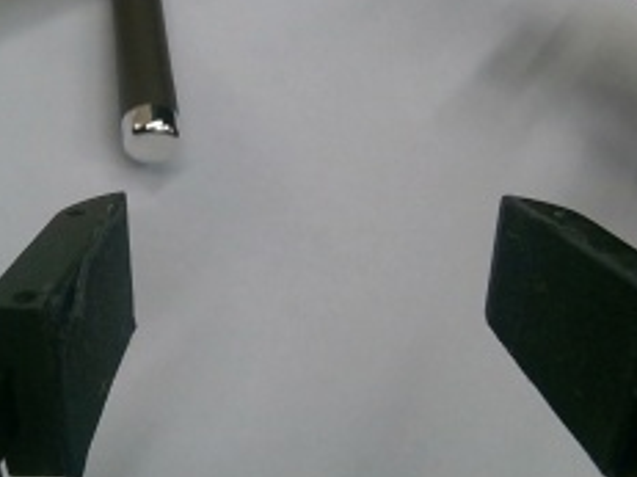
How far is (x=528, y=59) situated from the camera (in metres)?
0.36

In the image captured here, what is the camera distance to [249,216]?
0.678 feet

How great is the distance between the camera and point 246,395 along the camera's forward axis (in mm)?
174

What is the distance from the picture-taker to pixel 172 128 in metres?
0.18

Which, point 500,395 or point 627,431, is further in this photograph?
point 500,395

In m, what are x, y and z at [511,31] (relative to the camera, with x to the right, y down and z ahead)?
(0.112, -0.121, 0.362)

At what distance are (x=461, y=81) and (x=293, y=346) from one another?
0.18 m

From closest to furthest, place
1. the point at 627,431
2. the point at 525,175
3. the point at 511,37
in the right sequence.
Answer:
1. the point at 627,431
2. the point at 525,175
3. the point at 511,37

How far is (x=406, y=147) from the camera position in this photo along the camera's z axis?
0.27 metres

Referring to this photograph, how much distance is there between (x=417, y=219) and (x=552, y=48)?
196mm

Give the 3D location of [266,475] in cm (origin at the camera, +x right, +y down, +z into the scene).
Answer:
(-1.5, 6.6, 16.6)

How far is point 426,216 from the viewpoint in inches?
9.84

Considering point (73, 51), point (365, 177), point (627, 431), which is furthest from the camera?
point (365, 177)

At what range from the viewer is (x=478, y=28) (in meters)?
0.35

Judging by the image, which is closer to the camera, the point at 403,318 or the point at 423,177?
the point at 403,318

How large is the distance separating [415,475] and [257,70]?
0.532 feet

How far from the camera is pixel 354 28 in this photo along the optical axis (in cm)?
29.1

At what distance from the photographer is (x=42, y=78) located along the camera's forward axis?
193mm

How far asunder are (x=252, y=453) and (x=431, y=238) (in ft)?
0.38

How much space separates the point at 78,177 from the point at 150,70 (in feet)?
0.14

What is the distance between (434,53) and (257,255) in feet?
0.56

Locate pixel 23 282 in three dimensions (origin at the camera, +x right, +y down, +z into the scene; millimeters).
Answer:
(-37, 6, 72)
